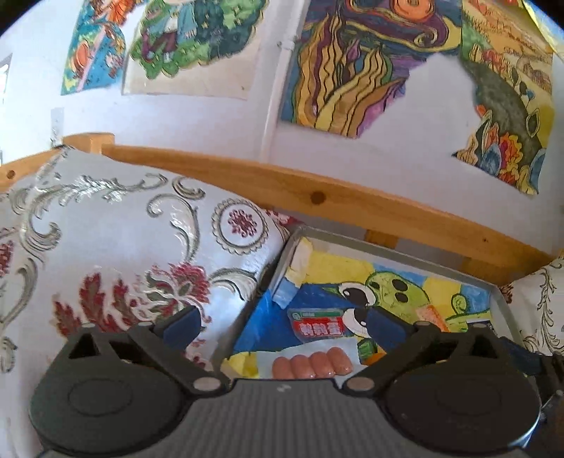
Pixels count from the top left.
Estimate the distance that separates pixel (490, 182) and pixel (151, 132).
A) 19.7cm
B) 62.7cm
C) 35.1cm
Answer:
B)
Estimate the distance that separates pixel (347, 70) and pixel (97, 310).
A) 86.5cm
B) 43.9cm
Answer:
B)
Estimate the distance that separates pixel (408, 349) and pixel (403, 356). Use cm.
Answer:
0.5cm
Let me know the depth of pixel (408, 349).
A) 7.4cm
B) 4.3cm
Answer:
A)
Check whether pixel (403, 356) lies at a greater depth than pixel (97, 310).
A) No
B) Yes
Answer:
A)
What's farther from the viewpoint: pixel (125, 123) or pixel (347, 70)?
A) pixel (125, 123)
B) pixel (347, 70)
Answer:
A)
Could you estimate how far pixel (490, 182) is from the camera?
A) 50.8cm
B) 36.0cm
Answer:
B)
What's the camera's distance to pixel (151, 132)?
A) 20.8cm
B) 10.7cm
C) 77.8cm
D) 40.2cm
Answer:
D)
